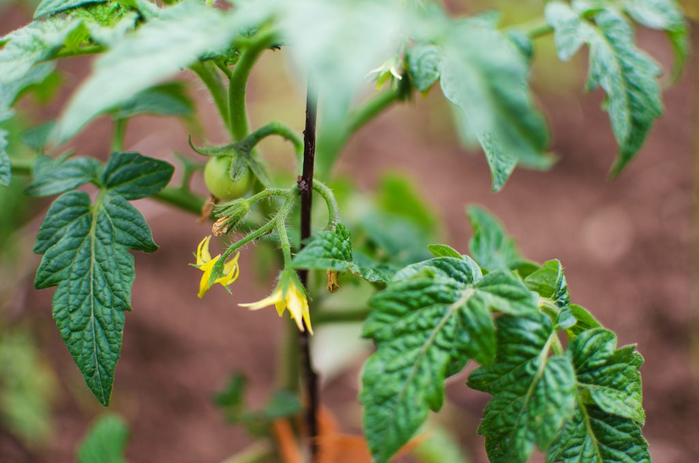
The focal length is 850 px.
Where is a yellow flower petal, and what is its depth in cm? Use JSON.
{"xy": [264, 301], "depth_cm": 24.8}
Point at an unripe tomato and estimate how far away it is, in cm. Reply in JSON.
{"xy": [224, 179], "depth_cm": 27.5}
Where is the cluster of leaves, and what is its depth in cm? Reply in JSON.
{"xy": [94, 251], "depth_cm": 26.7}
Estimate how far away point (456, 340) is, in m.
0.23
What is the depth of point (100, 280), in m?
0.26
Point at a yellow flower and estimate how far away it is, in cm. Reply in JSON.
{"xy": [287, 300], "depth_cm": 25.1}
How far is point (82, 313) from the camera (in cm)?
26.0
